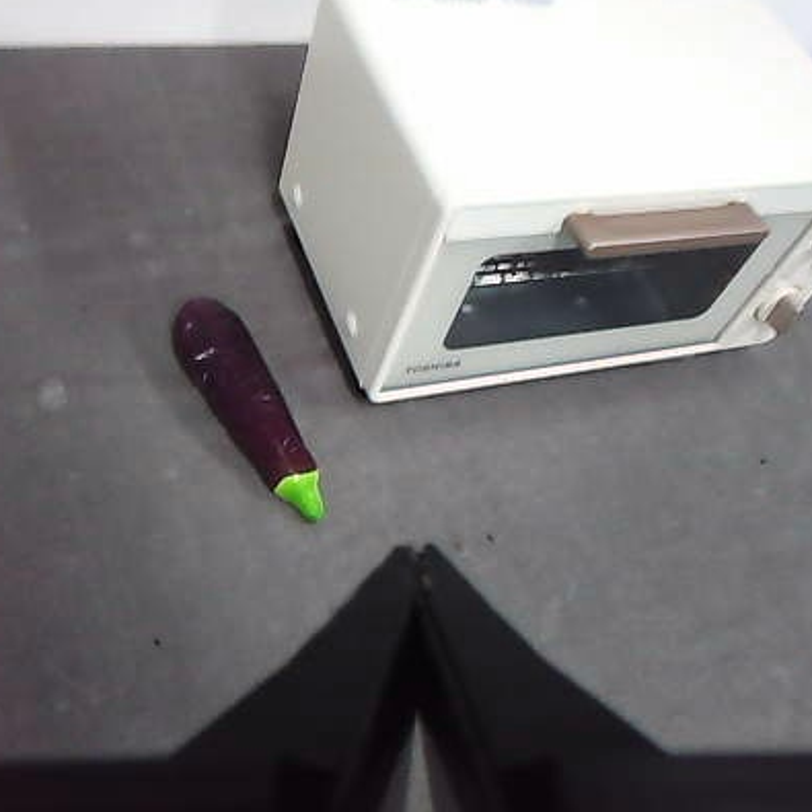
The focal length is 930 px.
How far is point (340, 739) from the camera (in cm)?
8.0
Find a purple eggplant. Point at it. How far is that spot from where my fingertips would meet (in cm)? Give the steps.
Where the fingertips would meet: pixel (421, 612), depth: about 12.3 cm
Purple eggplant: pixel (218, 354), depth: about 58.1 cm
Ahead = object depth - fingertip depth = 58.1 - 12.3 = 45.8 cm
Right of the fingertips: about -12.3 cm
Down from the fingertips: about -5.1 cm
Straight-line distance = sqrt(ahead^2 + right^2 + down^2) = sqrt(45.8^2 + (-12.3)^2 + (-5.1)^2) = 47.7 cm
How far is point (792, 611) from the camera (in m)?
0.629
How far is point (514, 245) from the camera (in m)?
0.517
